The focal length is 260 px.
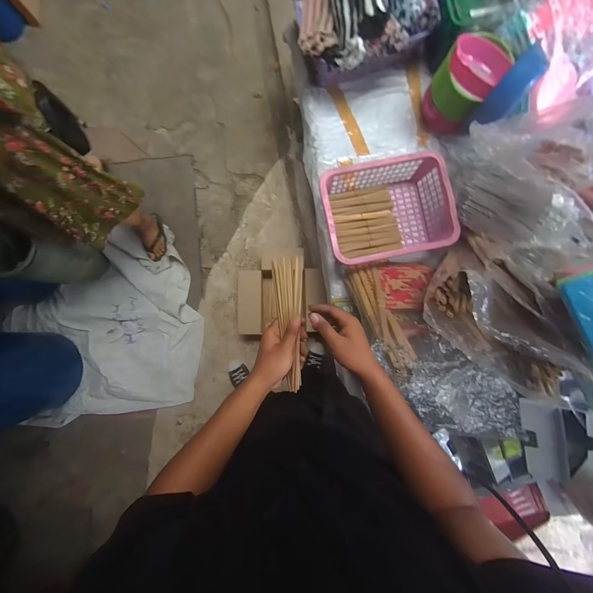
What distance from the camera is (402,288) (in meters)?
0.786

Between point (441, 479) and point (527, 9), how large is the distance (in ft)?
3.945

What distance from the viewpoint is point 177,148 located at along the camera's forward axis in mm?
1365

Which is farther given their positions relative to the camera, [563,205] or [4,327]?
[4,327]

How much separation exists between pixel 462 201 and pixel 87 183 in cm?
114.1

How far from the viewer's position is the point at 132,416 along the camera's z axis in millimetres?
1228

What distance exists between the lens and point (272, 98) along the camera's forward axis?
1.388 metres

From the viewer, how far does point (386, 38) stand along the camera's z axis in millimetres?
751

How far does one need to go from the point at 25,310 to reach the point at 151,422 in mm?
804

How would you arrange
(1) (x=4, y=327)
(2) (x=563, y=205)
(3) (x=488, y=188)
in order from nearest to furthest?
(2) (x=563, y=205), (3) (x=488, y=188), (1) (x=4, y=327)

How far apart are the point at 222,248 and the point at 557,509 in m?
1.622

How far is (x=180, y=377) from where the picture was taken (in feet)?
4.122

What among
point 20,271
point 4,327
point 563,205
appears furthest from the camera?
point 4,327

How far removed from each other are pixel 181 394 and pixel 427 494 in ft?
3.845

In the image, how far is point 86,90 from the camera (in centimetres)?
135.4

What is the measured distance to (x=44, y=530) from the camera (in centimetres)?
113.9

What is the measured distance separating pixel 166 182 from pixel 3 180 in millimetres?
775

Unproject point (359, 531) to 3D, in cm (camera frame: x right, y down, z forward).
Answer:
(6.1, 22.8, 25.0)

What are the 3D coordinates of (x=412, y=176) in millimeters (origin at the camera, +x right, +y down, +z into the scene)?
(409, -423, 909)

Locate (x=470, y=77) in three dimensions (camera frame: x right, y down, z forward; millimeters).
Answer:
(503, -633, 747)

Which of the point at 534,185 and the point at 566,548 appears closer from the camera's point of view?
the point at 534,185

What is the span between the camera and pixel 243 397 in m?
0.401

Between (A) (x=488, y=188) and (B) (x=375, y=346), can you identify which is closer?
(B) (x=375, y=346)
